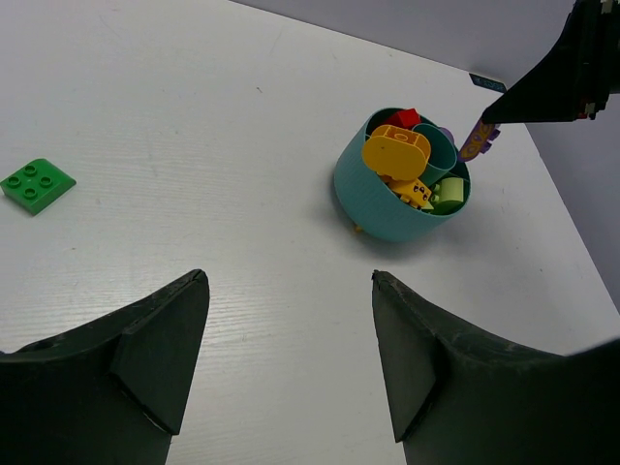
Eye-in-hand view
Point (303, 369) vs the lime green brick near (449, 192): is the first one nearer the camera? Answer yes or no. yes
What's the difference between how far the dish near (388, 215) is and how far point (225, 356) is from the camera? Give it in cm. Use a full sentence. Along the optical axis, the dish near (388, 215) is offset behind point (225, 356) by 6.4 centimetres.
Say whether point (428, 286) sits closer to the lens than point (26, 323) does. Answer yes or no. no
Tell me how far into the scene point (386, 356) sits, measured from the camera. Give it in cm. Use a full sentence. The distance from the camera to point (386, 356) comes out to 12.4 centimetres.
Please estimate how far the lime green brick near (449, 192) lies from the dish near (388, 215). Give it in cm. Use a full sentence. The distance from the lime green brick near (449, 192) to the dish near (388, 215) is 8.3 centimetres.
